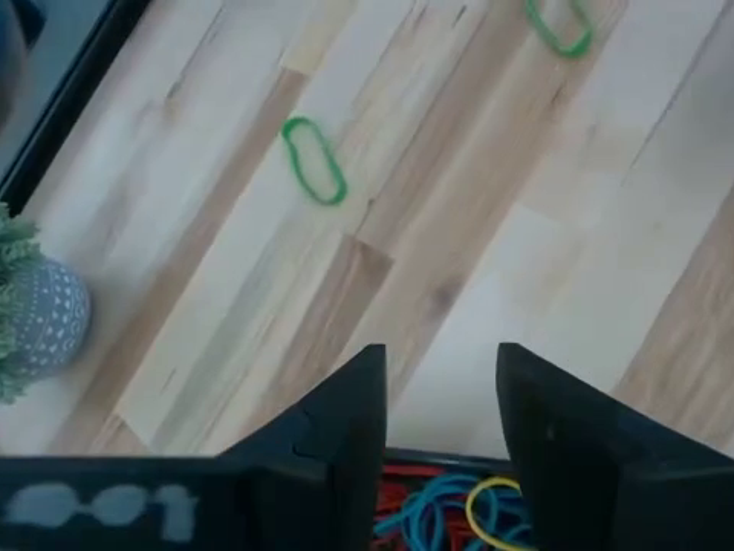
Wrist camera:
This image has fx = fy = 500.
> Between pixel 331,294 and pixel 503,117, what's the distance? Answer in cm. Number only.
14.2
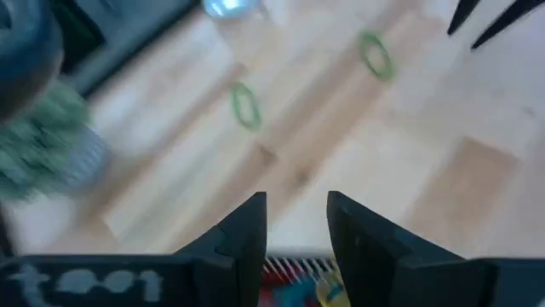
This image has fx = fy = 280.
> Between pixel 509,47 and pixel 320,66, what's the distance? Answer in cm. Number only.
20.0
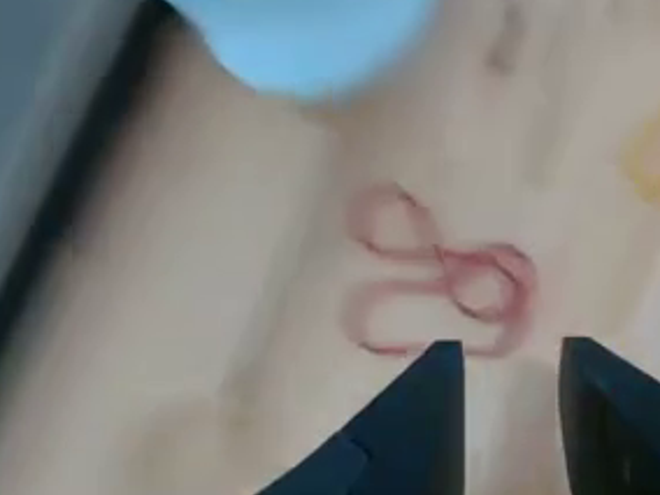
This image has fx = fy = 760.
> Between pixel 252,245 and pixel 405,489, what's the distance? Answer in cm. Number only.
24.7
